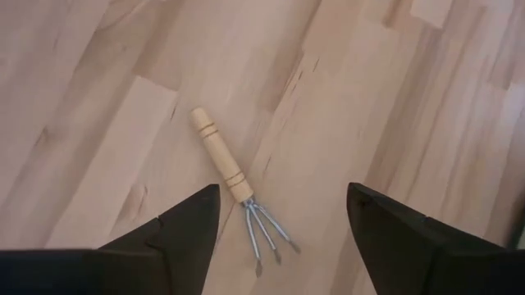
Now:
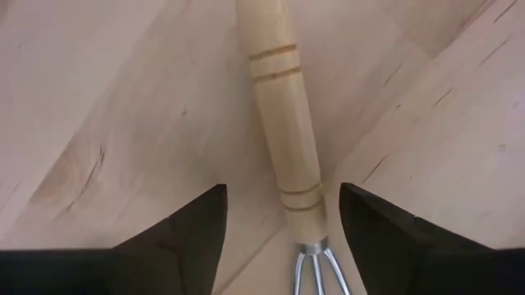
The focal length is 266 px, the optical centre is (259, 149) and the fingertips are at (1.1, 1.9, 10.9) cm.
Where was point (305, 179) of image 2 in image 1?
[233, 170]
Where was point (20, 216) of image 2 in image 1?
[112, 229]
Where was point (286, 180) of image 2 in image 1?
[226, 173]
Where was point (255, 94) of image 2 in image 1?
[206, 144]
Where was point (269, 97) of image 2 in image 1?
[209, 143]
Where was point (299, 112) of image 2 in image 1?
[223, 145]
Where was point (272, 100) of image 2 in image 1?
[211, 144]
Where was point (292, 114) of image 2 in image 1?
[220, 146]
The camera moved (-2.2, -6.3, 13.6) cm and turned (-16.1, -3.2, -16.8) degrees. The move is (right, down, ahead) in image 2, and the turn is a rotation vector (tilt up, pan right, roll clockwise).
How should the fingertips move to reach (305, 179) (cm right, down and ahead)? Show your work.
Same point in image 1: (233, 170)
Lens distortion: small
Without the rotation = (233, 170) rotated by (16.1, 3.2, 16.8) degrees = (253, 89)
Disparity in y = 89 - 179 = -90 px
Pixels from centre = 89 - 149 = -60 px
Depth = (focal length * move down - pixels from centre * move ahead) / disparity = (266 * (-6.3) - (-60) * 13.6) / (-90) = (-1675.8 - (-816)) / (-90) = -859.8 / (-90) = 9.6 cm
Right of the camera = (x - centre x) * depth / focal length = (305 - 259) * 9.6 / 266 = 1.7 cm
Down from the camera = (y - centre y) * depth / focal length = (179 - 149) * 9.6 / 266 = 1.1 cm
From the fingertips = (right, down, depth) - fingertips = (1.7, 1.1, 9.6) - (1.1, 1.9, 10.9) = (0.6, -0.8, -1.3) cm
Between the fingers? maybe
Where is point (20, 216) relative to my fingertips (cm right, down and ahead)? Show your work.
Same point in image 1: (112, 229)
Lens distortion: small
Without the rotation = (112, 229) rotated by (16.1, 3.2, 16.8) degrees = (128, 111)
Disparity in x = 128 - 20 = 108 px
Pixels from centre = 128 - 259 = -131 px
Depth = (focal length * move right - pixels from centre * move ahead) / disparity = (266 * (-2.2) - (-131) * 13.6) / 108 = (-585.2 - (-1781.6)) / 108 = 1196.4 / 108 = 11.1 cm
Right of the camera = (x - centre x) * depth / focal length = (20 - 259) * 11.1 / 266 = -10.0 cm
Down from the camera = (y - centre y) * depth / focal length = (216 - 149) * 11.1 / 266 = 2.8 cm
From the fingertips = (right, down, depth) - fingertips = (-10.0, 2.8, 11.1) - (1.1, 1.9, 10.9) = (-11.1, 0.9, 0.2) cm
Between the fingers? no
